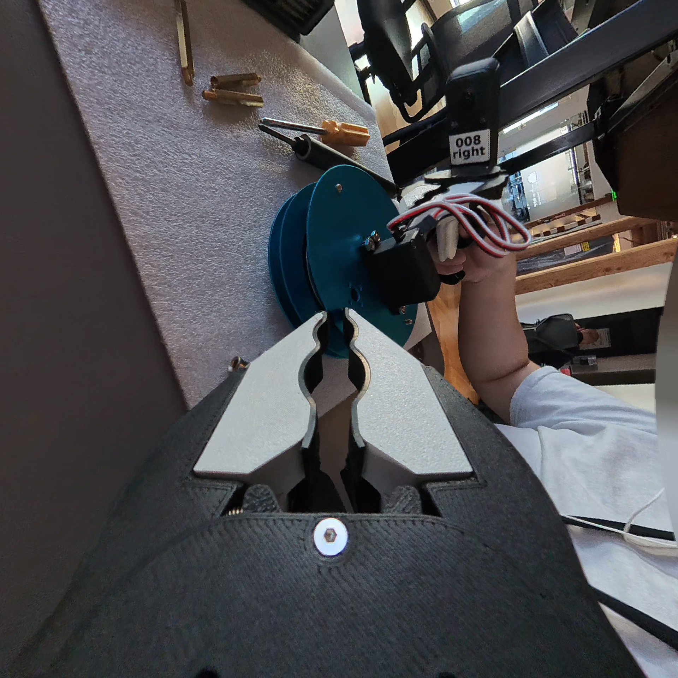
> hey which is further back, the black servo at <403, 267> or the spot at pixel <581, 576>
black servo at <403, 267>
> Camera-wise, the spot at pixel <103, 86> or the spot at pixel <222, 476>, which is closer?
spot at pixel <222, 476>
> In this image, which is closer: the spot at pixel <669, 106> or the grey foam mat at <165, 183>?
grey foam mat at <165, 183>
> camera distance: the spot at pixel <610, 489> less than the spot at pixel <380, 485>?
no
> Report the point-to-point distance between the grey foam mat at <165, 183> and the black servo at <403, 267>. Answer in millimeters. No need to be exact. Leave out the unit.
129
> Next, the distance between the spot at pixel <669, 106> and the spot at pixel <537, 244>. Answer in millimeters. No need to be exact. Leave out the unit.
4920
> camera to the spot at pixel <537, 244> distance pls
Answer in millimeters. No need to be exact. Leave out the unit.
4777
